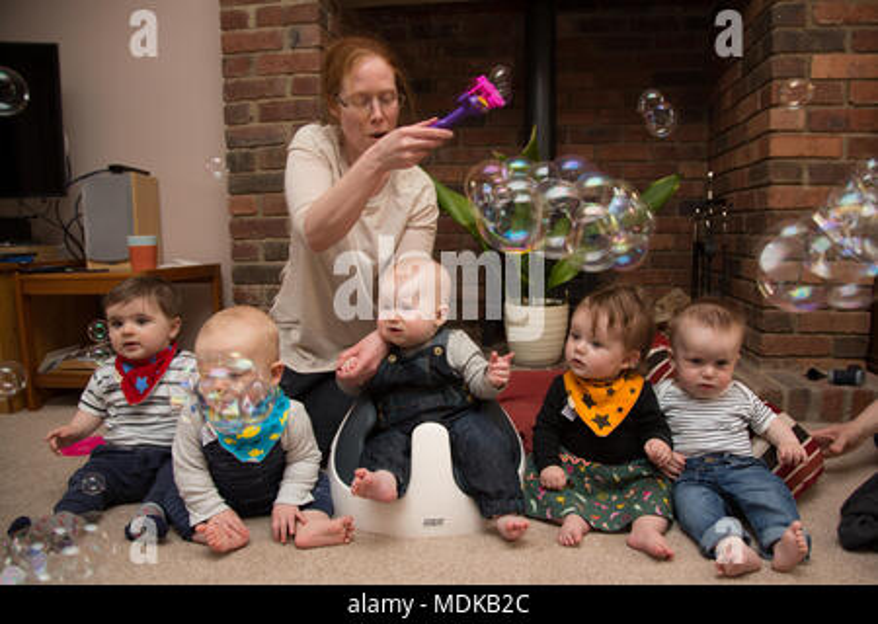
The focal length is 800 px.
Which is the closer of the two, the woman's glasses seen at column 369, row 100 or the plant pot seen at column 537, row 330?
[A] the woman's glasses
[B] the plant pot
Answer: A
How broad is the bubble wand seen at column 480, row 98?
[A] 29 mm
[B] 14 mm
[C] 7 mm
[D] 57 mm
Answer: D
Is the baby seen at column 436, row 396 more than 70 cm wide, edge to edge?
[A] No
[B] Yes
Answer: A
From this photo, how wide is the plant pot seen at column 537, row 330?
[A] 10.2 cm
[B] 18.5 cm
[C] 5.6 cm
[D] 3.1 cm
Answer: B
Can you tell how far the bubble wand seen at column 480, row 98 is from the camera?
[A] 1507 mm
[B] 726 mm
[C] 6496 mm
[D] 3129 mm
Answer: A
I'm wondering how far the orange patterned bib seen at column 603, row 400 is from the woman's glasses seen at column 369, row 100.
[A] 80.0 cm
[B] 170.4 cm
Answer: A
